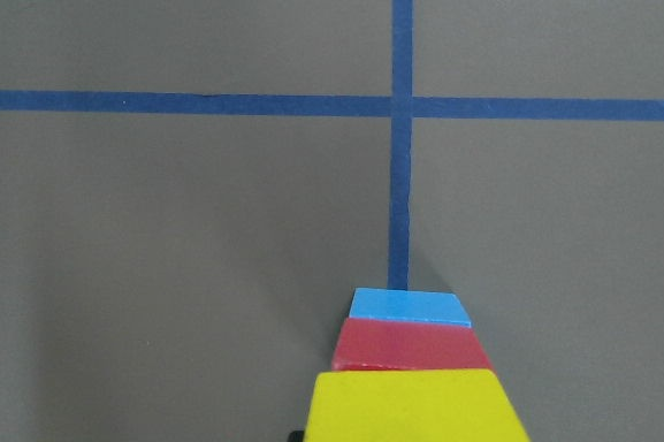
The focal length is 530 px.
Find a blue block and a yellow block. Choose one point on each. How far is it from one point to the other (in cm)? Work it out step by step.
Blue block: at (384, 304), depth ≈ 23.1 cm
Yellow block: at (441, 404), depth ≈ 13.1 cm
Difference in the image plane ≈ 1.1 cm
Depth difference = 23.1 − 13.1 = 10.0 cm
Distance = √(difference in the image plane² + depth difference²) = √(1.1² + 10.0²) = 10.1 cm
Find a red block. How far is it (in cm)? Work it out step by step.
Position in the image: (369, 343)
Edge pixels: (337, 344), (479, 344)
Apparent size = 479 − 337 = 142 px
Real size ≈ 5.2 cm
Depth = focal length × real size / apparent size = 530 × 5.2 / 142 = 19.4 cm
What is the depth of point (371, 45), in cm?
25.9
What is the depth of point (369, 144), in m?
0.259
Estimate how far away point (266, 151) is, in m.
0.261
